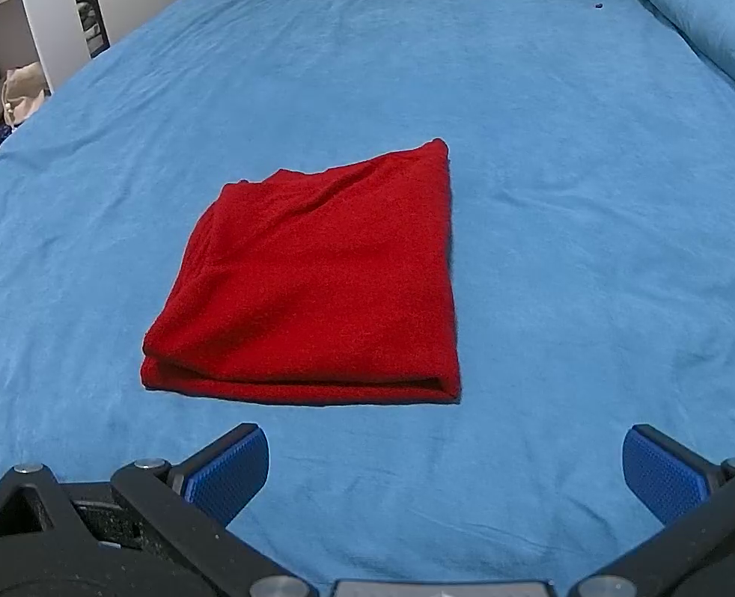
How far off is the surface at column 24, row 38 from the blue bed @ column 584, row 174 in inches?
Around 51.0 in
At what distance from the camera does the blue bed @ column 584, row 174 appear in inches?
Around 22.3 in
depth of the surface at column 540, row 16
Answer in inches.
Around 38.5 in
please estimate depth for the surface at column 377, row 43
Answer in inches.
Around 36.6 in
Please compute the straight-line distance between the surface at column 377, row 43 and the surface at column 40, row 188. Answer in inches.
Around 24.3 in
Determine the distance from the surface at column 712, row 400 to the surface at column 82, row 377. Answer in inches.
Around 19.6 in
